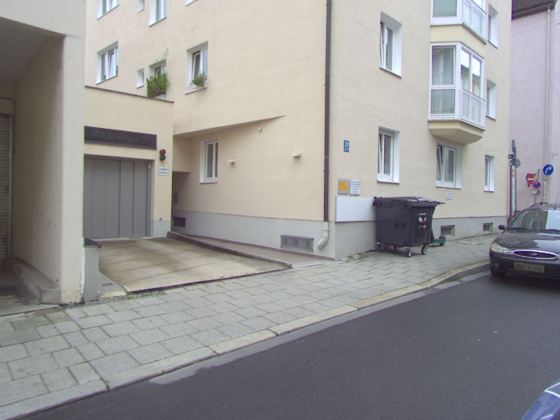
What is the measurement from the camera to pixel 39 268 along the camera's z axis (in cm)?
582

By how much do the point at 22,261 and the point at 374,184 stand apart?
307 inches

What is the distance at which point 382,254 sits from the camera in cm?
936

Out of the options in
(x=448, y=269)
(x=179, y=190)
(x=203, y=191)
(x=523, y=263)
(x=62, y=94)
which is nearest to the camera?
(x=62, y=94)

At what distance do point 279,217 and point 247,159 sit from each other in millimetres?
2055

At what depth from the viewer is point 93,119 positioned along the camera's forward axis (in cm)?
960

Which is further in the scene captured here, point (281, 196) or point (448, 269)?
point (281, 196)

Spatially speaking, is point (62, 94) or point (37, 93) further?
point (37, 93)

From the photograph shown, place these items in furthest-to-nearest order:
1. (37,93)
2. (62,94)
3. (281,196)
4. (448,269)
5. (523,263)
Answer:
(281,196)
(448,269)
(523,263)
(37,93)
(62,94)

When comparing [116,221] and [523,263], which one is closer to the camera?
[523,263]

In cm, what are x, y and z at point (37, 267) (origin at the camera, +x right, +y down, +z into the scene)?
(-388, 89, 591)

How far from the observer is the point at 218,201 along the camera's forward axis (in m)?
11.9

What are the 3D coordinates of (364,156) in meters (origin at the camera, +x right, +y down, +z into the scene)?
(2.00, -1.23, 9.44)

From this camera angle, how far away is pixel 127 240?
9.83 m

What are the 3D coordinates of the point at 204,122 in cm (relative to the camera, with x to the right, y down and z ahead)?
(-233, -259, 1163)

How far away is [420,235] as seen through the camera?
9.32 metres

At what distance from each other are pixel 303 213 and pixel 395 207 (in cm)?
214

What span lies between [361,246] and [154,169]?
6.01 metres

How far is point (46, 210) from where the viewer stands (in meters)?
8.61

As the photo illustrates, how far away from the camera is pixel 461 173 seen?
13.8 meters

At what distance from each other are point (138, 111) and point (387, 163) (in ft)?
24.1

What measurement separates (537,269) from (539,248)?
0.36 m

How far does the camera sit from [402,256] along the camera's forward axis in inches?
363
